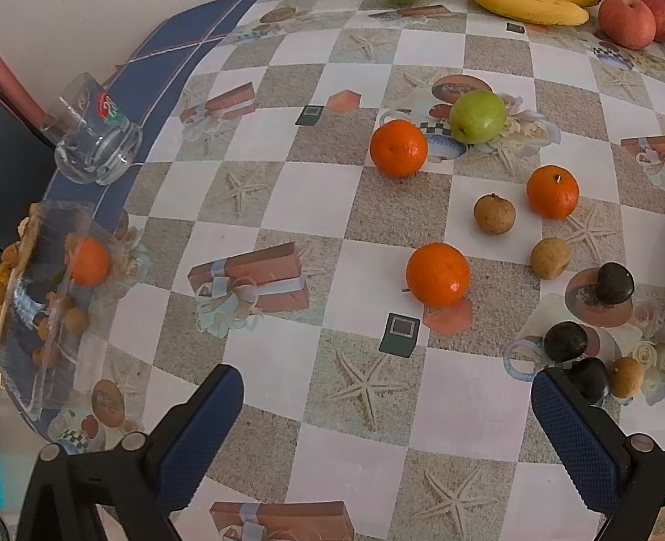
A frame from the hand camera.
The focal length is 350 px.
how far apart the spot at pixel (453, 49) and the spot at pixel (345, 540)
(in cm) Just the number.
41.3
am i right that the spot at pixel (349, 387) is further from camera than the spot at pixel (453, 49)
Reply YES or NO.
NO
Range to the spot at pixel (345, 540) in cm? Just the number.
16.8
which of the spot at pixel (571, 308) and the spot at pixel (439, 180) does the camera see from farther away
spot at pixel (439, 180)
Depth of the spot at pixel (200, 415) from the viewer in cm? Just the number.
8.5
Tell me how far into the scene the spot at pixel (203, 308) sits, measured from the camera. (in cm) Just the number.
25.0
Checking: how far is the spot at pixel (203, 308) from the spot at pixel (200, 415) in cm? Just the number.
17.6
